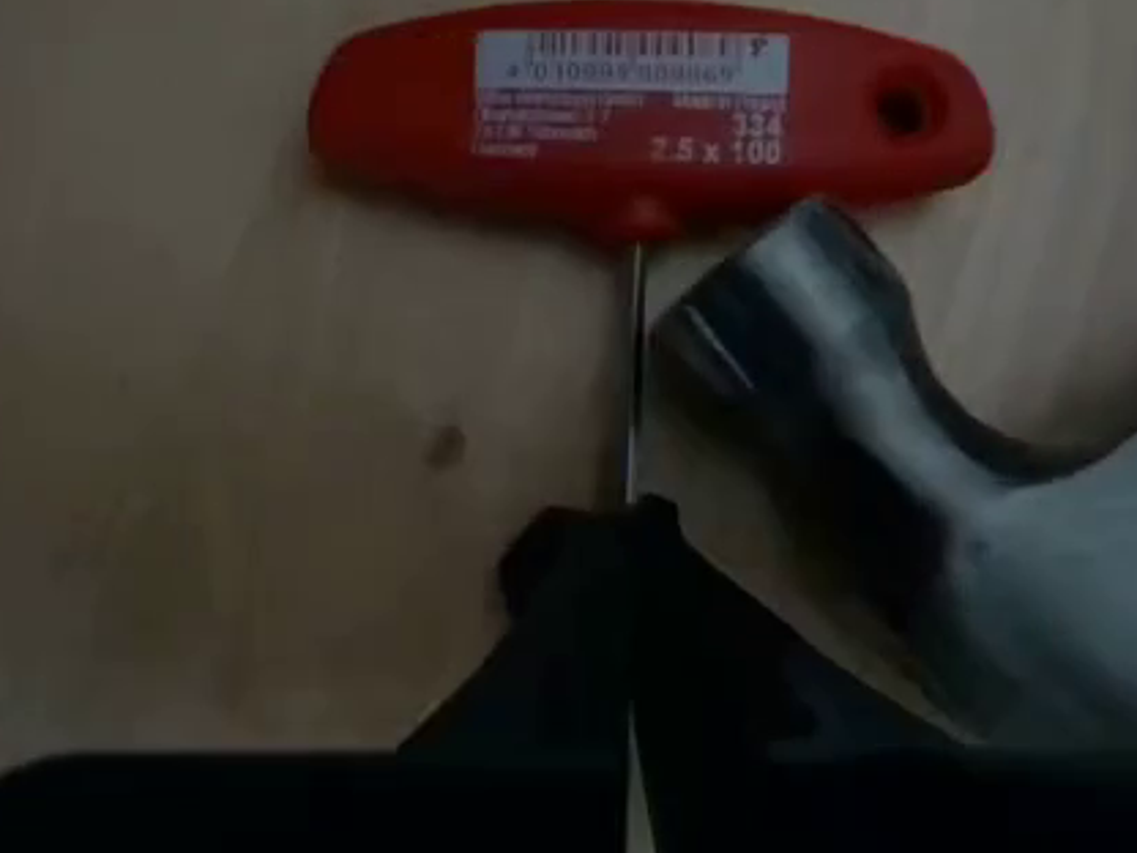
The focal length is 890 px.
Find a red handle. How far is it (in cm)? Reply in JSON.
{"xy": [621, 118], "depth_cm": 9.7}
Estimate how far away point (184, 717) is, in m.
0.105
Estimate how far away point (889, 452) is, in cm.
8.4
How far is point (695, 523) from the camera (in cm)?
10.2
